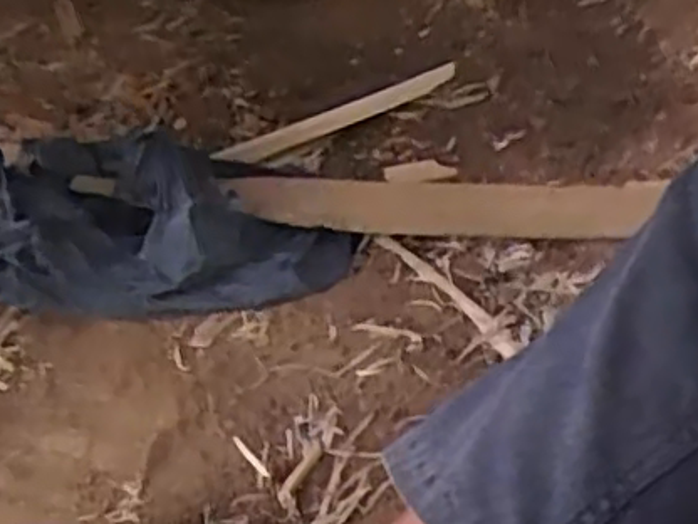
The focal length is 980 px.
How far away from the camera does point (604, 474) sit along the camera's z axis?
0.402 meters

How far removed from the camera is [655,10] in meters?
1.119

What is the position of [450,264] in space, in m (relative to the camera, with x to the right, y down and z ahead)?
(0.080, 0.002, 0.774)

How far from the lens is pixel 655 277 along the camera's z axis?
17.55 inches

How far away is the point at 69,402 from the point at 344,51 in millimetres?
511

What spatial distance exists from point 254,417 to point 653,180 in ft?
1.281

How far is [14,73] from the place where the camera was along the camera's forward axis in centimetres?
116.5

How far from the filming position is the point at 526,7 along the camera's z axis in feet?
3.825

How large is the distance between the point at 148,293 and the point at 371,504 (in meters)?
0.250

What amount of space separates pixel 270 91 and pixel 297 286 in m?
0.319

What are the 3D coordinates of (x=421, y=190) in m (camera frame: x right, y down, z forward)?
(0.061, -0.059, 0.815)

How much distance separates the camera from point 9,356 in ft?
2.447

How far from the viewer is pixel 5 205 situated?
776 millimetres

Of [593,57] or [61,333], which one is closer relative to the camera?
[61,333]

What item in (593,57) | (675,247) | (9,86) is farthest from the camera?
(9,86)

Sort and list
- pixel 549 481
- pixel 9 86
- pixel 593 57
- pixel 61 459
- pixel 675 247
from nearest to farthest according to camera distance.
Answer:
pixel 549 481 → pixel 675 247 → pixel 61 459 → pixel 593 57 → pixel 9 86

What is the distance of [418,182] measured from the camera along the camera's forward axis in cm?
83.0

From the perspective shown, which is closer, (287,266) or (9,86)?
(287,266)

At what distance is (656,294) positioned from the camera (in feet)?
1.431

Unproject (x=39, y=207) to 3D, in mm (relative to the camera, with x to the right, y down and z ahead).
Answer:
(-244, -43, 772)

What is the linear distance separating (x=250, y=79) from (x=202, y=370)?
40.3cm

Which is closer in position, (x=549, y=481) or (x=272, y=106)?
(x=549, y=481)

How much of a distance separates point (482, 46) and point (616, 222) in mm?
362
